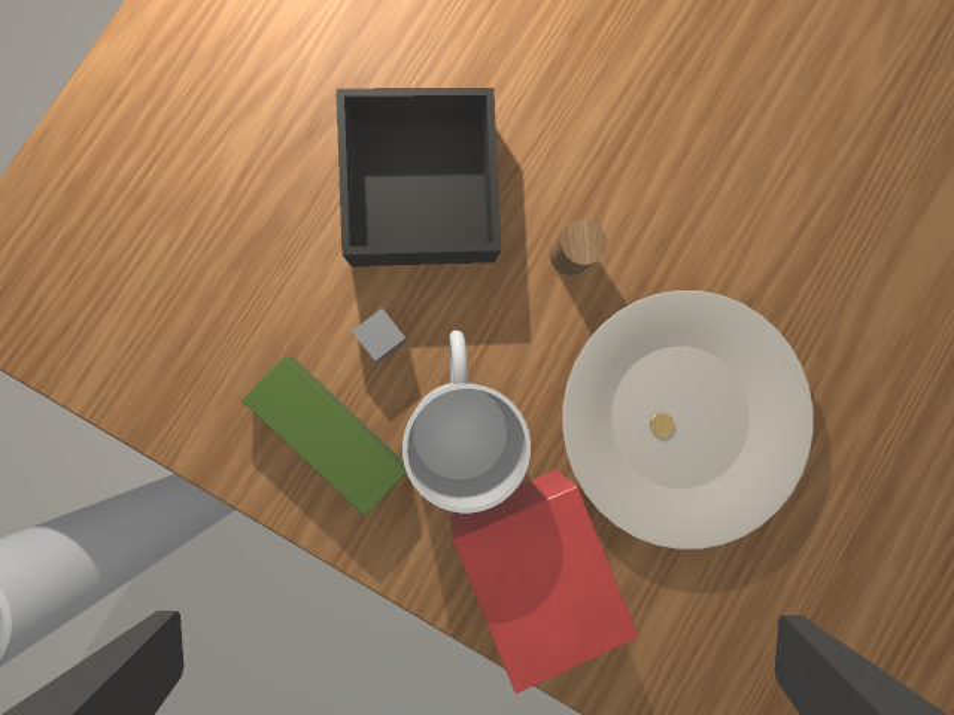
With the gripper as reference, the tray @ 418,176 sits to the left.
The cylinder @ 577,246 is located thirty-five centimetres from the end effector's fingertips.
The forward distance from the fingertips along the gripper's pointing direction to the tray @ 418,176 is thirty-eight centimetres.
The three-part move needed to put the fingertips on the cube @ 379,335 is seven centimetres to the left, two centimetres up and thirty-three centimetres forward.
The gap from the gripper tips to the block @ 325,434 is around thirty-four centimetres.
